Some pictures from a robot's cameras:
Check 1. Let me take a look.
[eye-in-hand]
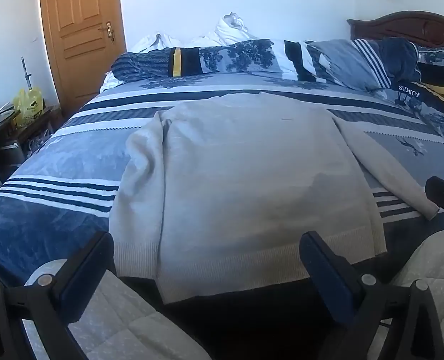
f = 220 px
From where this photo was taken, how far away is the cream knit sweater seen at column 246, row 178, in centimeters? 35.9
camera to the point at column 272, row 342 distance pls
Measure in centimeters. 20.9
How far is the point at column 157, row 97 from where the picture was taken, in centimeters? 80.0
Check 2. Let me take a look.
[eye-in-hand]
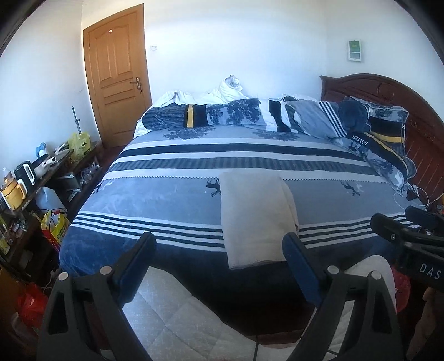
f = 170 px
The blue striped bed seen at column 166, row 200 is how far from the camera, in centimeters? 59.0
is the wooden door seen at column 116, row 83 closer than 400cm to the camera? Yes
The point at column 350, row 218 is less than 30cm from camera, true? No
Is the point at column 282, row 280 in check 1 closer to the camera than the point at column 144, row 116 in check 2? Yes
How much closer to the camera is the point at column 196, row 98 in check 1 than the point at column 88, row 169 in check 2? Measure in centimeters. 64.8
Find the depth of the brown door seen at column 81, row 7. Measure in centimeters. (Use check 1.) 133.0
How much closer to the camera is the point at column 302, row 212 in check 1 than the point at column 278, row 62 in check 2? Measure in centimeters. 131.9
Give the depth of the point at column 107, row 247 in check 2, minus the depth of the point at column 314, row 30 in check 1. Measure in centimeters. -123.3
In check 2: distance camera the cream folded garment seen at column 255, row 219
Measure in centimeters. 47.4
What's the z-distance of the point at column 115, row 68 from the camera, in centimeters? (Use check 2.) 153.9
